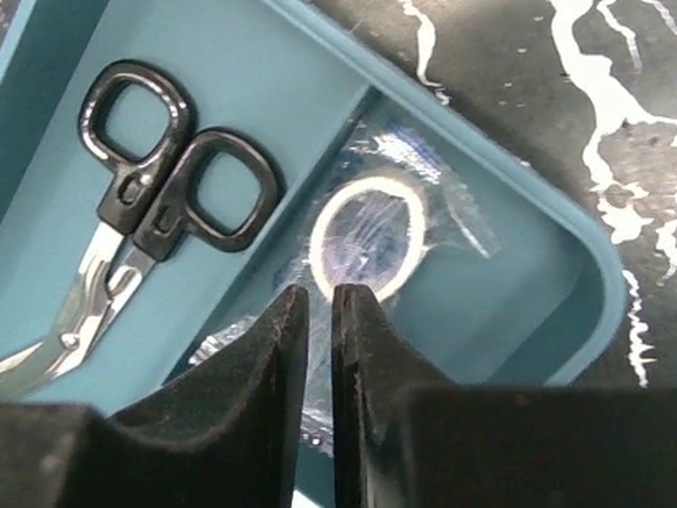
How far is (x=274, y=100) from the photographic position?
0.559ft

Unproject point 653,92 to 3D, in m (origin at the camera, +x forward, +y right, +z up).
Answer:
(0.149, 0.075, 0.038)

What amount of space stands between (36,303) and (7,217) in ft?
0.10

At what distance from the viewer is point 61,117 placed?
0.19m

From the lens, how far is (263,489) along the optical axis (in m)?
0.09

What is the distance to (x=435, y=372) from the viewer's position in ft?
0.30

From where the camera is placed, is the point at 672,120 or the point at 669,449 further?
the point at 672,120

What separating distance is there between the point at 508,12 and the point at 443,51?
18 mm

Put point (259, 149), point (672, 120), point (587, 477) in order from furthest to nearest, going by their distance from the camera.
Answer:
point (259, 149)
point (672, 120)
point (587, 477)

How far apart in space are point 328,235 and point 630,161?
7.8 cm

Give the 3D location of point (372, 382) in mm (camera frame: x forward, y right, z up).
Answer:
(87, 5, -17)

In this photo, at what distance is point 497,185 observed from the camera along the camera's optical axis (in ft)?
0.54

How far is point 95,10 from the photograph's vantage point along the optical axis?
16.9 cm

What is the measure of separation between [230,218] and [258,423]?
111 millimetres

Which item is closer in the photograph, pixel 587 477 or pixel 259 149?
pixel 587 477

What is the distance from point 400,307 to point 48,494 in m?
0.15

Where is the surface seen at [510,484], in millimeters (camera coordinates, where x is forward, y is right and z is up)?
(31, 8, -11)

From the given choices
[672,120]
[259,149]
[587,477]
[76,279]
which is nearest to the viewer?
[587,477]

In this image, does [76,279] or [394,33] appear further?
[76,279]

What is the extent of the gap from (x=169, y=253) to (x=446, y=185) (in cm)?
8.3

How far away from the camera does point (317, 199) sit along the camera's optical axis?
176mm

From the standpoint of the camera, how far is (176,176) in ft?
0.59

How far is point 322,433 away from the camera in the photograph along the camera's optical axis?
0.19 metres
